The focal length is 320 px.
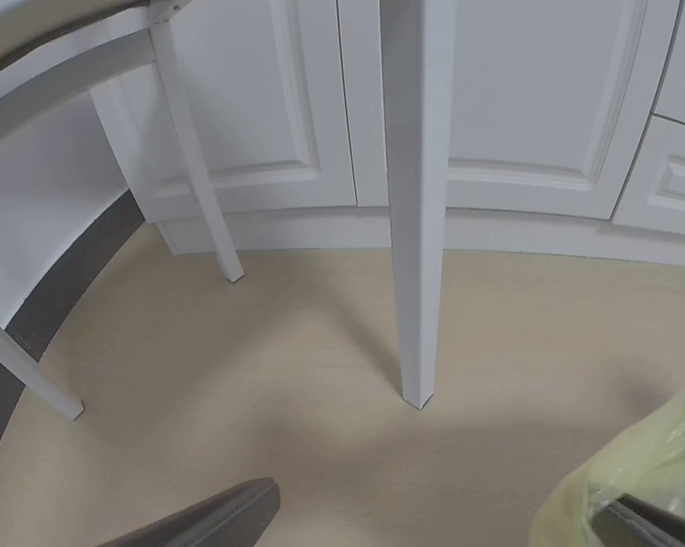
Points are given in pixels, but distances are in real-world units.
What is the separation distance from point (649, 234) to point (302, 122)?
57.9 centimetres

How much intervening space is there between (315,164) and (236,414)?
0.34 m

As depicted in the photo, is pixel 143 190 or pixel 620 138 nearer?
pixel 620 138

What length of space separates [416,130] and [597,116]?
360 millimetres

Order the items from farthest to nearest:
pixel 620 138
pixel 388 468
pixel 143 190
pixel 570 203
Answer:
pixel 143 190 > pixel 570 203 > pixel 620 138 > pixel 388 468

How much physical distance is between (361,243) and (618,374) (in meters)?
0.43

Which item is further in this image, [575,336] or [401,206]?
[575,336]

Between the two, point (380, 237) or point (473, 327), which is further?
point (380, 237)

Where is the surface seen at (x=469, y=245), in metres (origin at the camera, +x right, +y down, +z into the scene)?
(0.205, -0.050, 0.504)

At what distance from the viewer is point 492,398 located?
30.6 cm

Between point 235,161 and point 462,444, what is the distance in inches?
18.93

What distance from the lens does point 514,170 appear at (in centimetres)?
40.1

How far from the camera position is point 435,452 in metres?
0.27

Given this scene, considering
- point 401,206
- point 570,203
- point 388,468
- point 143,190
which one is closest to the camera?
point 401,206

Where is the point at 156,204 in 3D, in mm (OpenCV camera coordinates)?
(-325, -125, 546)

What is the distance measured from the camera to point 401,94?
0.14m

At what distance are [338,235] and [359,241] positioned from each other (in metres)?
0.04

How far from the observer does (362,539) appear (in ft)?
0.74

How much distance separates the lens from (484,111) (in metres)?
0.36

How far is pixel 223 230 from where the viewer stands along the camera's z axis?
0.49 m

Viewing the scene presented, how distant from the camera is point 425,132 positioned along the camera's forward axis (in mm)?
146

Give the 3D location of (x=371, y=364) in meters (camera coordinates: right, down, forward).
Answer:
(0.032, 0.107, 0.372)

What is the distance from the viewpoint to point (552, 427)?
0.862ft
